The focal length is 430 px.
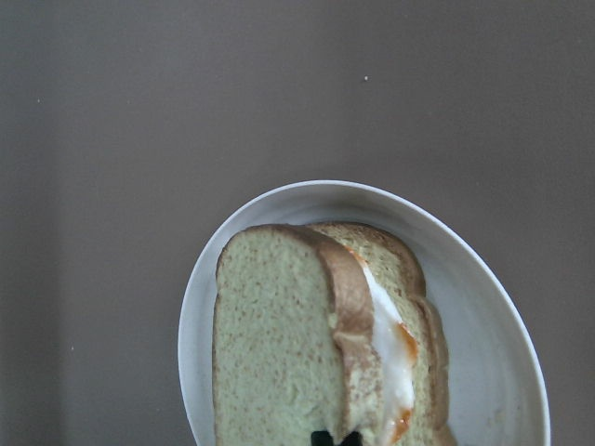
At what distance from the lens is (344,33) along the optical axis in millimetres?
232

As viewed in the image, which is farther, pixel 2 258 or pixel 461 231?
pixel 2 258

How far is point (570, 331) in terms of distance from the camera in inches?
7.01

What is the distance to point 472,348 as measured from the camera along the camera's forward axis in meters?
0.20

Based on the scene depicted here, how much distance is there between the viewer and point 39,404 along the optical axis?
16.81 inches

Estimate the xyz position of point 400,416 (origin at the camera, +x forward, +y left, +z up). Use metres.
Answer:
(0.190, -0.045, -0.086)

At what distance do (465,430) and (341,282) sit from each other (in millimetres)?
123

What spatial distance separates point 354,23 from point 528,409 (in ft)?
0.66

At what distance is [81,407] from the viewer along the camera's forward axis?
384 millimetres

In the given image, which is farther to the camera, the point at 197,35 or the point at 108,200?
the point at 108,200

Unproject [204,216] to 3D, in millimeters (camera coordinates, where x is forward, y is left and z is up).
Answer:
(293, 64, 3)

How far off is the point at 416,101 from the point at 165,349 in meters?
0.25

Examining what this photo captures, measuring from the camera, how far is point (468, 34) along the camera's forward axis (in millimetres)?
198

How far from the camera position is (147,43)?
322 mm

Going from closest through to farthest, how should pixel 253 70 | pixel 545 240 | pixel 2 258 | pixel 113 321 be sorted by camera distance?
pixel 545 240 → pixel 253 70 → pixel 113 321 → pixel 2 258

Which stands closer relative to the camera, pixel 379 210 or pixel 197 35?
pixel 379 210

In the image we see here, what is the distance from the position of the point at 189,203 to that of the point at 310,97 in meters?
0.12

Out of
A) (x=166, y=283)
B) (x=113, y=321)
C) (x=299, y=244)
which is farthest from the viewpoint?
(x=113, y=321)

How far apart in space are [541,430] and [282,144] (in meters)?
0.19

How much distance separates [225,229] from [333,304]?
0.435 ft

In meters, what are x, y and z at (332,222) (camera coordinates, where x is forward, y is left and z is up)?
(0.224, -0.018, 0.000)

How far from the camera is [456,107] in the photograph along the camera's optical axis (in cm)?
20.1

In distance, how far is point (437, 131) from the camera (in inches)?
8.12
